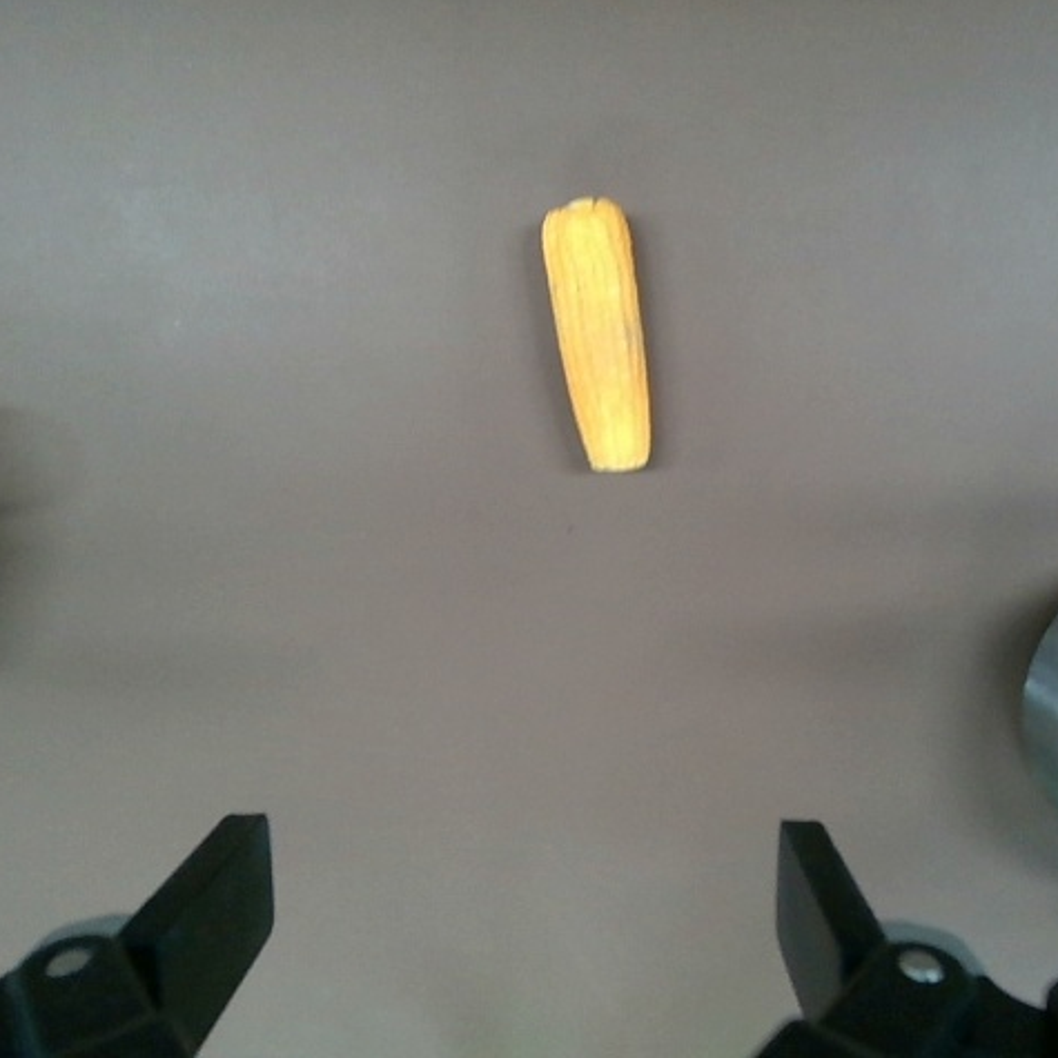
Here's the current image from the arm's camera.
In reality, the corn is 4.7 centimeters wide.
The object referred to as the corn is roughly 15.3 centimeters long.
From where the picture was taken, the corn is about 47.3 centimeters away.
